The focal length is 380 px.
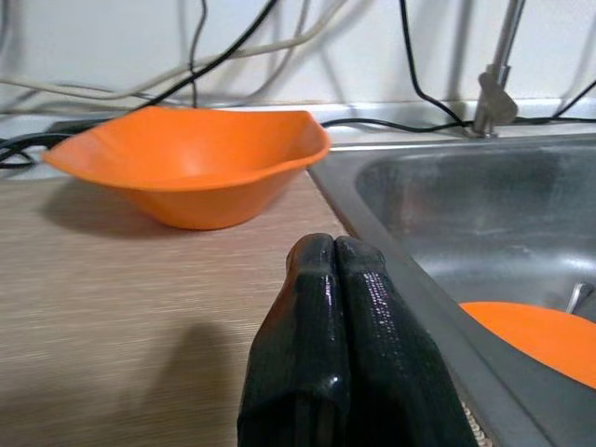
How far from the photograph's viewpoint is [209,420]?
0.454ft

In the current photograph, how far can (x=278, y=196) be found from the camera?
0.33 m

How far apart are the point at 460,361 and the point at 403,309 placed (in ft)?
0.39

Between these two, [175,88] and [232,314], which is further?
[175,88]

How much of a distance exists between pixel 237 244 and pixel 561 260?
521 mm

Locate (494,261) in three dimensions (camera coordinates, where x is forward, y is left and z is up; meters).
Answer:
(0.537, -0.276, -0.049)

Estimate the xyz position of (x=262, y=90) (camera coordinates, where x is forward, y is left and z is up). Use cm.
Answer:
(48.5, 5.1, 17.5)

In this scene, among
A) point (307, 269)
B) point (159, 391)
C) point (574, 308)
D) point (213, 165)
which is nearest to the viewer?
point (307, 269)

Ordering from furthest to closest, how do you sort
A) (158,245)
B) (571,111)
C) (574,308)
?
(571,111) → (574,308) → (158,245)

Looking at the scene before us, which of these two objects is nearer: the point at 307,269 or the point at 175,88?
the point at 307,269

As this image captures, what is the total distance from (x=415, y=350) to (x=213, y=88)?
46.9 cm

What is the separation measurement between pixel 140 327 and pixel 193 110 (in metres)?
0.23

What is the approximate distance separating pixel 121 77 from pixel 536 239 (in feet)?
1.95

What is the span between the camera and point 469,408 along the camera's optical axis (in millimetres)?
145

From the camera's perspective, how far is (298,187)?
13.49 inches

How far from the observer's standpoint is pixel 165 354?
0.542 ft

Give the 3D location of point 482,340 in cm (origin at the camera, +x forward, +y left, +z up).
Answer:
(18.1, -8.7, -5.5)

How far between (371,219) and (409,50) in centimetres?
22.9

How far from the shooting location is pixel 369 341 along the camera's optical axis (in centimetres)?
6.2

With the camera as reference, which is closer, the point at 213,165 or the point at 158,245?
the point at 158,245

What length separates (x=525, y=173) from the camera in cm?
49.4

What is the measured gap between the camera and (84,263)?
0.750 feet

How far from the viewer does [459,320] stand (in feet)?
0.64
